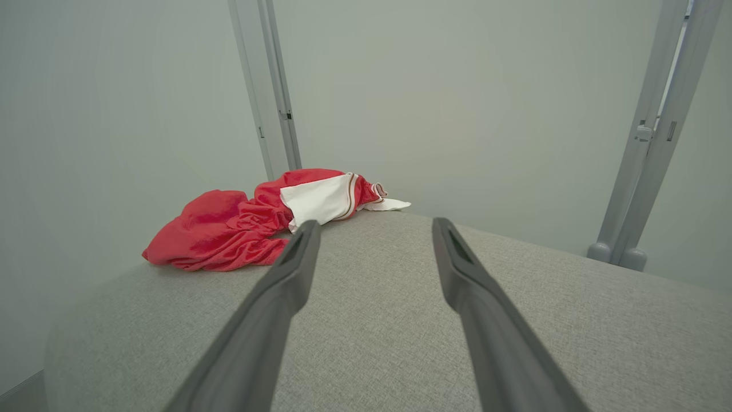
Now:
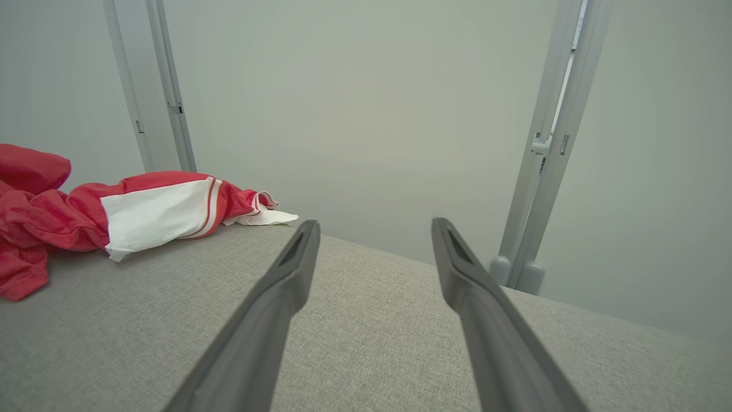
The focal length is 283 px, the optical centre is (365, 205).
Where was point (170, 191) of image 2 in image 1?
[324, 184]
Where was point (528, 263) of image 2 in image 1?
[629, 249]
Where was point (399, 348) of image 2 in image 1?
[531, 299]
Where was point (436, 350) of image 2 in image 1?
[561, 301]
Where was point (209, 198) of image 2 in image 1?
[349, 189]
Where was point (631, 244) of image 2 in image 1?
out of view
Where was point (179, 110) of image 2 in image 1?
[288, 116]
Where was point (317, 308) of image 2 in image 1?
hidden
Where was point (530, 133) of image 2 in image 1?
[635, 120]
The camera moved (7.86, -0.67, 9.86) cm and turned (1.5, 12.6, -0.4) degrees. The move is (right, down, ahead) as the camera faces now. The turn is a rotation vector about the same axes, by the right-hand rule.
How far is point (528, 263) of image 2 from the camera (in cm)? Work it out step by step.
In image 1: (629, 249)
Lens distortion: too large to triangulate
Estimated depth ≈ 58.9 cm
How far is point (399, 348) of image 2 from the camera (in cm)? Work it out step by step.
In image 1: (531, 299)
Lens distortion: small
With the camera's turn undone = (531, 299) rotated by (-1.5, -12.6, 0.4) degrees = (456, 299)
Shift in x = 456 - 399 = 57 px
Pixels from centre = 456 - 365 = 91 px
Depth = (focal length · move right - pixels from centre · move ahead) / shift = (283 · 7.86 - 91 · 9.86) / 57 = (2224.38 - 897.26) / 57 = 1327.12 / 57 = 23.3 cm
